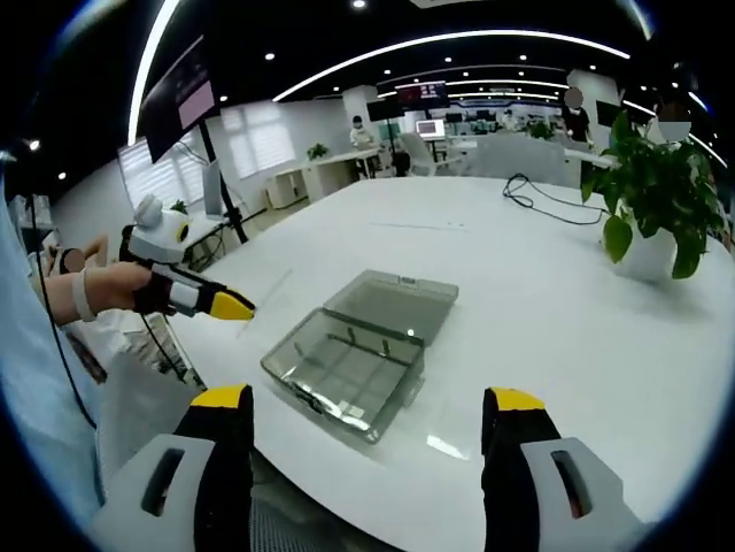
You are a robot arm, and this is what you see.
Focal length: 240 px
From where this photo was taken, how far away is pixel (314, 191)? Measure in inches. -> Roughly 147.8 inches from the viewpoint.
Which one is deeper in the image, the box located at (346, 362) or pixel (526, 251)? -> It would be pixel (526, 251).
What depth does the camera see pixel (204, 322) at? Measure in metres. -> 0.438 metres.
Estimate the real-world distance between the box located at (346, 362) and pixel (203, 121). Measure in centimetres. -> Approximately 111.1 centimetres.
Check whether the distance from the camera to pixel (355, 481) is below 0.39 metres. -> Yes
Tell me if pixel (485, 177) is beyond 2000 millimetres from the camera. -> No
